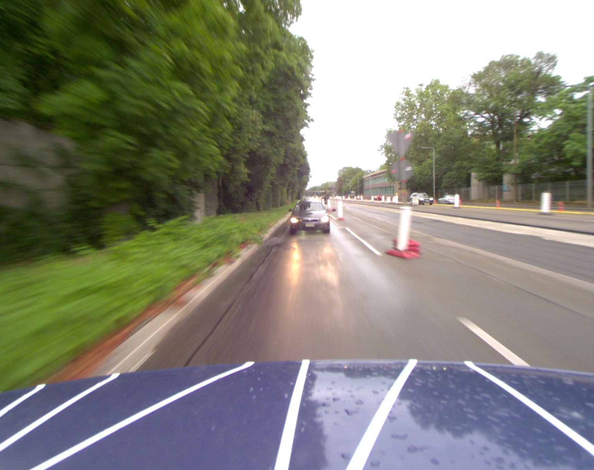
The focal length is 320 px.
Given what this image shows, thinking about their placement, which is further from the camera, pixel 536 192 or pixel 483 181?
pixel 483 181

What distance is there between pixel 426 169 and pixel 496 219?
5027cm

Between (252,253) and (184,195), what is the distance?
20.1 feet

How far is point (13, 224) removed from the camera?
9.60 meters

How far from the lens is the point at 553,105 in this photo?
107 feet

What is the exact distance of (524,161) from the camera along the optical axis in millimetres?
34534

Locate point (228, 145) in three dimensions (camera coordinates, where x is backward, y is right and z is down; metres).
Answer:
(-14.70, -3.20, -4.23)

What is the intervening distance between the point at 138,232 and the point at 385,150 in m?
72.6

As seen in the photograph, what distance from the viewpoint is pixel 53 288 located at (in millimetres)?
5427

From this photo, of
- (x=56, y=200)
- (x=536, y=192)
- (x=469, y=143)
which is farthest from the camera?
(x=469, y=143)

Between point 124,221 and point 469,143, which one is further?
point 469,143

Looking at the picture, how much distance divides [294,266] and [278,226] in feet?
32.0

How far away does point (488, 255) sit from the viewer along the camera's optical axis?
8.74m

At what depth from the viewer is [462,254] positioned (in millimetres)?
8820

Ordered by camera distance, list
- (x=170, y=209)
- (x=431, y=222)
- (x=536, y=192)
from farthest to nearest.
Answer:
(x=536, y=192) > (x=431, y=222) > (x=170, y=209)

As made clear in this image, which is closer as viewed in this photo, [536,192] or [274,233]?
[274,233]

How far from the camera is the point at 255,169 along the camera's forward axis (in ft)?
89.9

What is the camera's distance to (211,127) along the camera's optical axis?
10.3 meters

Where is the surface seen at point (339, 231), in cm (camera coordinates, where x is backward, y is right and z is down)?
(-1561, 212, -23)

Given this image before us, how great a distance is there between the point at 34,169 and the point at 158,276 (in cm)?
863

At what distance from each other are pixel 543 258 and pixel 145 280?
29.5ft

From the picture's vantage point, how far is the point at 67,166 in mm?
11054

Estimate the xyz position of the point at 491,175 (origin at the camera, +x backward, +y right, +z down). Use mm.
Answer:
(-44752, 28456, -8680)
